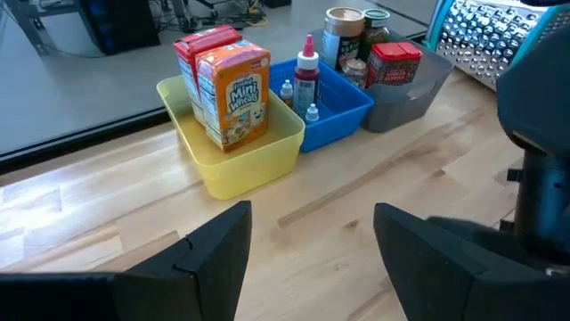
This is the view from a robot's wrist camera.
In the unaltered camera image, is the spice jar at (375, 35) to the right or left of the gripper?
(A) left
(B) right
(B) right

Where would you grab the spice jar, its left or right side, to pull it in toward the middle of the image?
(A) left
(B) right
(A) left

